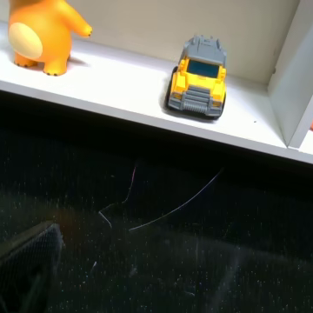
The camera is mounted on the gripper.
object width the yellow truck at (198, 77) - 6 cm
the yellow truck at (198, 77) depth value - 29 cm
